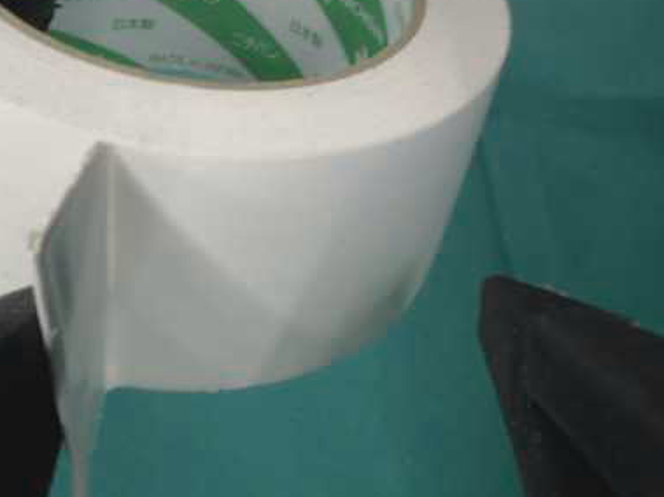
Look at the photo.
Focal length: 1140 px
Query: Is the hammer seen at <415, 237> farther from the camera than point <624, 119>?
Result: Not found
